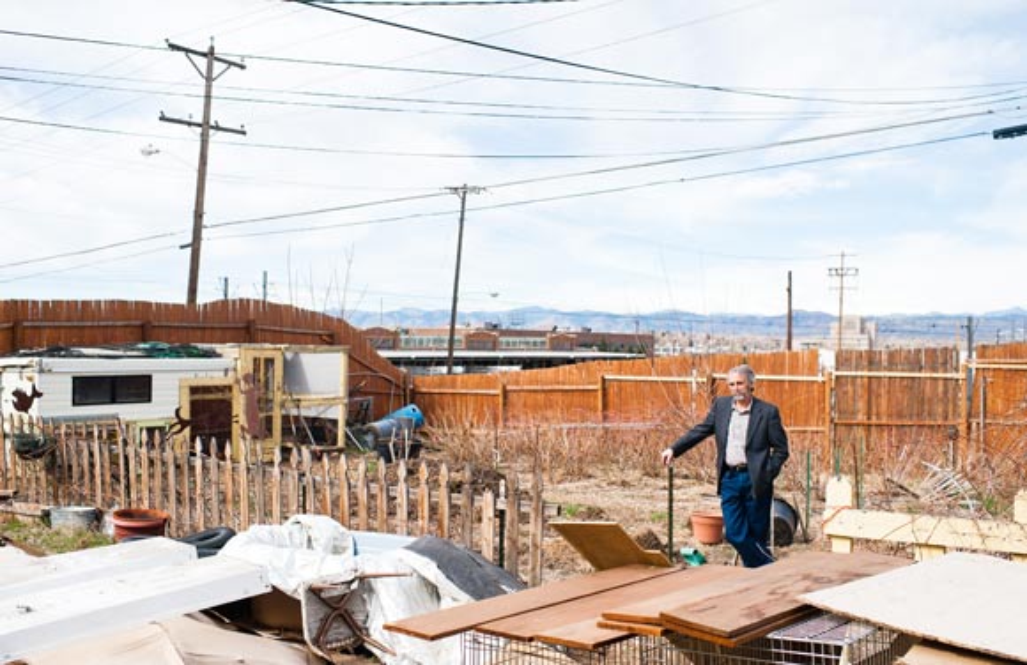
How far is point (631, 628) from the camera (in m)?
2.79
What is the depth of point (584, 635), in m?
2.81
